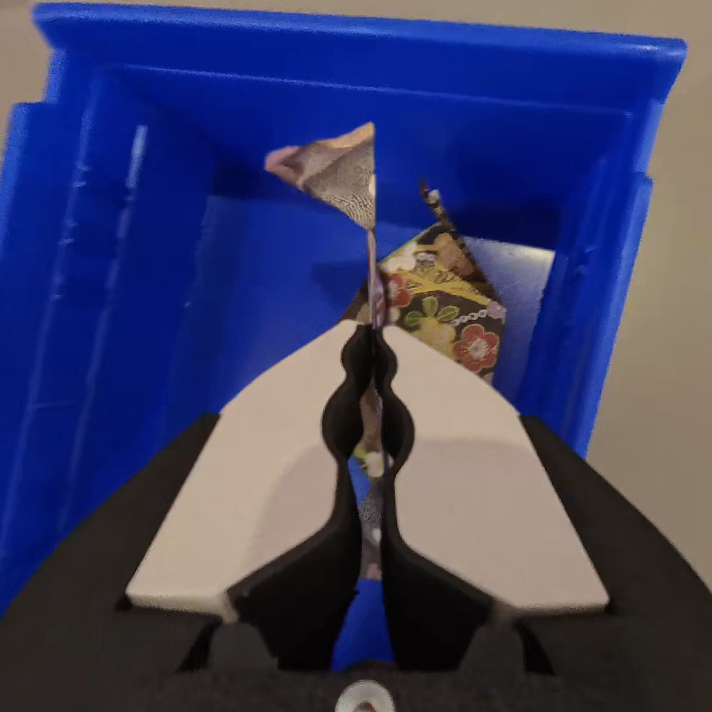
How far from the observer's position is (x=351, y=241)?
25.2cm

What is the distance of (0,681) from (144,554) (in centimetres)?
1.9

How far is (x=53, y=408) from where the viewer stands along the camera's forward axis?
0.696 feet

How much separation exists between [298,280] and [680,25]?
0.675 ft

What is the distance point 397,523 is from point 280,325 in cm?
19.9

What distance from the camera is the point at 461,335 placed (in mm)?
206

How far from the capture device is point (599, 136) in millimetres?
163

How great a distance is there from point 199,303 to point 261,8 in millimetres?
162

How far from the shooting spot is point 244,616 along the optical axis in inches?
2.44

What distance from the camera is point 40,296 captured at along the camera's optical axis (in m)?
0.20

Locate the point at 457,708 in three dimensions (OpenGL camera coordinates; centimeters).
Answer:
(1.0, -3.5, -4.8)

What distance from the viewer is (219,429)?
0.295 feet

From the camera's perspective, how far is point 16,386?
19.6 centimetres

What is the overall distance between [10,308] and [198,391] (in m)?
0.10

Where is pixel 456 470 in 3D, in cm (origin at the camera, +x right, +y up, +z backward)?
(1.7, -1.9, -8.2)

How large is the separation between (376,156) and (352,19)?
69 millimetres

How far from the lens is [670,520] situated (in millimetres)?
206

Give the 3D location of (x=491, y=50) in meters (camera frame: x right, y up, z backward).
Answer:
(0.038, 0.085, -0.140)
